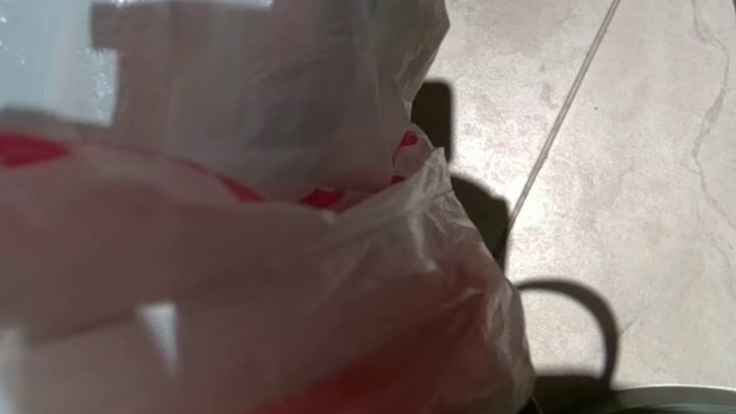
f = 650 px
(1) Pixel [558, 317] — depth?
Solution: 0.357 meters
(2) distance from camera to pixel [593, 11]?
Solution: 0.349 meters
(3) Pixel [673, 68] is less than 0.87 meters from camera, true? True or false?
Solution: true
